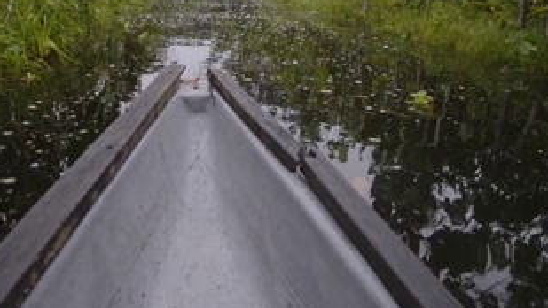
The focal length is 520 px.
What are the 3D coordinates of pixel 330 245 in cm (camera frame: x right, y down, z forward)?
(16, 27, 163)

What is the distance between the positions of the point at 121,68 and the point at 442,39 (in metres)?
4.92

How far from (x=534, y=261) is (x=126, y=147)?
1.81 metres

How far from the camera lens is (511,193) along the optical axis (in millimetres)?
3137

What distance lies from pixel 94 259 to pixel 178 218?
0.81 m

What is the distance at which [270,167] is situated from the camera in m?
2.21

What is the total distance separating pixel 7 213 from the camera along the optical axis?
2.28 meters

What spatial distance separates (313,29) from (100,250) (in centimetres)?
866

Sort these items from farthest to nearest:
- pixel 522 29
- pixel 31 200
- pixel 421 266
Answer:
pixel 522 29 > pixel 31 200 > pixel 421 266

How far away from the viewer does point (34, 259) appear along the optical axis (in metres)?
1.20

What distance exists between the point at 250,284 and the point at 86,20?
6020mm

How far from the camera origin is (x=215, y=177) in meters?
2.74

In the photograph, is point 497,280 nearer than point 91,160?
No

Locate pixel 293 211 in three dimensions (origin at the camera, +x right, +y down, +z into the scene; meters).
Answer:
(0.06, 0.20, 1.91)

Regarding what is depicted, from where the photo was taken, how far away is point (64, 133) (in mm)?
3309

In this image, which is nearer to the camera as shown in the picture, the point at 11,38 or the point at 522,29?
the point at 11,38

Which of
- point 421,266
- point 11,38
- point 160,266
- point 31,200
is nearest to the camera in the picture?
point 421,266

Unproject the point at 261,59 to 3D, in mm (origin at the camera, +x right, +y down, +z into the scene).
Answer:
(-186, -1262, 6768)

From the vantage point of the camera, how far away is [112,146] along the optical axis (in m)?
2.00

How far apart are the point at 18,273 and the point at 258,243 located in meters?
1.14

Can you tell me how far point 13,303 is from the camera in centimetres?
110

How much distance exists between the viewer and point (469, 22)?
816 centimetres

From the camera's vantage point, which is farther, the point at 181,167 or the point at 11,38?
the point at 11,38
